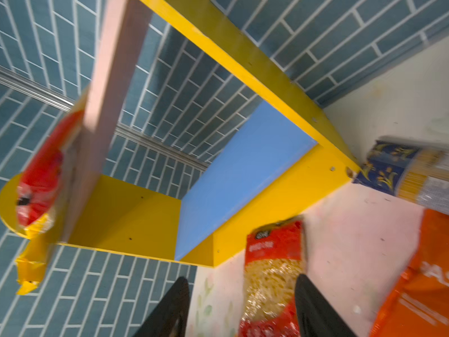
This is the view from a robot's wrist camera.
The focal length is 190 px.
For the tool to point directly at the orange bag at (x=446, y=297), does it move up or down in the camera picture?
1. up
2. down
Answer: 2
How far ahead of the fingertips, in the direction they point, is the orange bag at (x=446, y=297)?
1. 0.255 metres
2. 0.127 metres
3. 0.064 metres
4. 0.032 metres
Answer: 3
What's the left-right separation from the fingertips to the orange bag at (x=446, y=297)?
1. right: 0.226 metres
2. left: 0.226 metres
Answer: 1
